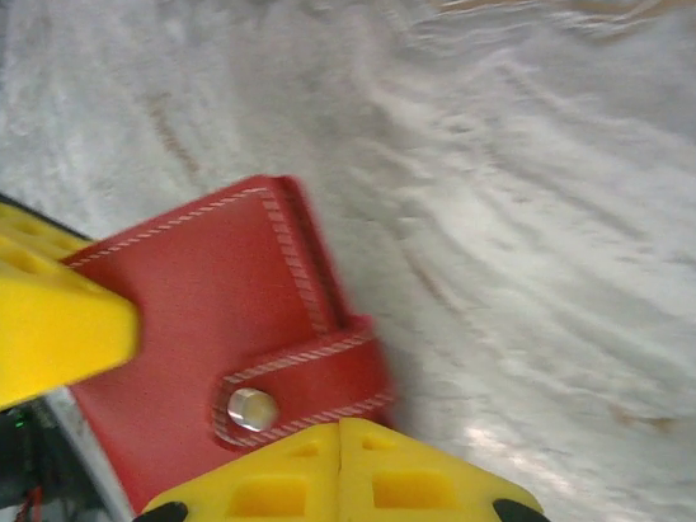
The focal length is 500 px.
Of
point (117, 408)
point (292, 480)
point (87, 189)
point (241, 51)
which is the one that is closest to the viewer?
point (292, 480)

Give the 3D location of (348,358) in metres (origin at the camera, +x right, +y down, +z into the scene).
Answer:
(0.000, 0.022, 0.113)

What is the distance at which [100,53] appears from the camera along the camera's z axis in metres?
0.30

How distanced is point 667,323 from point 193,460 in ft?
0.37

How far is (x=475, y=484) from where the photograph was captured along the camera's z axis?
0.221ft

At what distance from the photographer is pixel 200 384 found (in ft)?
0.40

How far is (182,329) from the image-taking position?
0.12 meters

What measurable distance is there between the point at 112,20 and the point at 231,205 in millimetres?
249

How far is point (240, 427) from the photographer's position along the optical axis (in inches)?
4.54

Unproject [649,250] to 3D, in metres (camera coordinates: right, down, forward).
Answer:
(0.064, -0.002, 0.107)

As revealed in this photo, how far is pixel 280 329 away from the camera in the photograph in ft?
0.38

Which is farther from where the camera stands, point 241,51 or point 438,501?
point 241,51

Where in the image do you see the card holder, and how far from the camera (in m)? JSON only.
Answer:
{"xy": [205, 296], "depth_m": 0.120}

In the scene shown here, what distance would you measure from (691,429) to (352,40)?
14.2 cm

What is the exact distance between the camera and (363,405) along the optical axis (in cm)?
11.3

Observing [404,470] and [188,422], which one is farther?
[188,422]

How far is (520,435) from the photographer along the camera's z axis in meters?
0.12

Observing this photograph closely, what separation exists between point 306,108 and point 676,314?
12.9 cm
